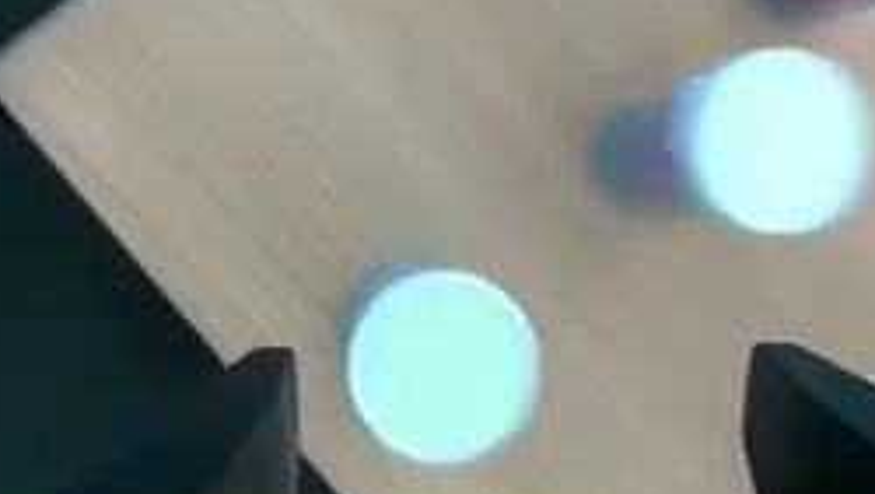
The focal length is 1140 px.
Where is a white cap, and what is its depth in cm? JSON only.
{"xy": [442, 348], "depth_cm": 15.5}
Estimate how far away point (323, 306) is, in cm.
21.5
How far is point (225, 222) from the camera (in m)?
0.212
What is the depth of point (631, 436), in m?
0.223
